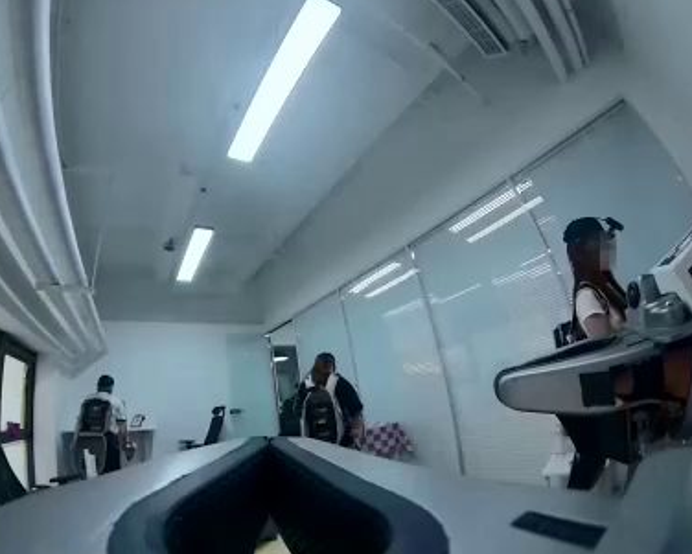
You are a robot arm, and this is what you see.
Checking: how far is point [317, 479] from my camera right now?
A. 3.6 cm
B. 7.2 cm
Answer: B
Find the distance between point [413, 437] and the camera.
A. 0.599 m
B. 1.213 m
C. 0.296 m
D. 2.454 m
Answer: D
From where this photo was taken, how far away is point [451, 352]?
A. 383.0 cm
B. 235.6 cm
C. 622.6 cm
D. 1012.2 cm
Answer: B
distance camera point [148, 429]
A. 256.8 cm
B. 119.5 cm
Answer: A
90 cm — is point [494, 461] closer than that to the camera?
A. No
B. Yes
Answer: A
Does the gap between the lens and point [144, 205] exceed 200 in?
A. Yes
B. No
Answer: B
